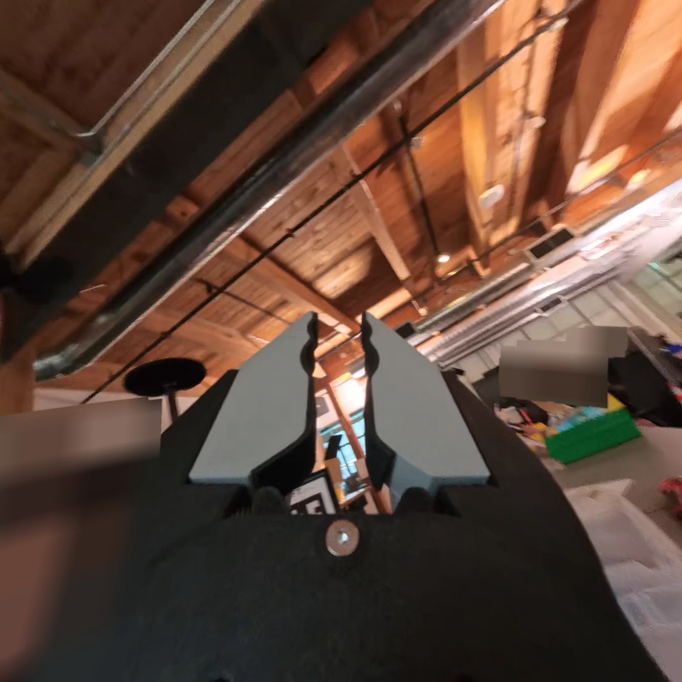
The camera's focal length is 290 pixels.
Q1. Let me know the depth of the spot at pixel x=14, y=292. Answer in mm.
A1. 1798 mm.

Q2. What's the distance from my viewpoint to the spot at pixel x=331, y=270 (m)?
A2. 3.953 m.

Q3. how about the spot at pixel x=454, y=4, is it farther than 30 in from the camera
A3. Yep.

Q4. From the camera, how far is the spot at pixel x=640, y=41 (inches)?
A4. 110.4 in.

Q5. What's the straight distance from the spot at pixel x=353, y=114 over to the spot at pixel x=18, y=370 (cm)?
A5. 256.9 cm.

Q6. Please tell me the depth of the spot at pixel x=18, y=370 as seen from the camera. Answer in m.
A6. 1.798 m.

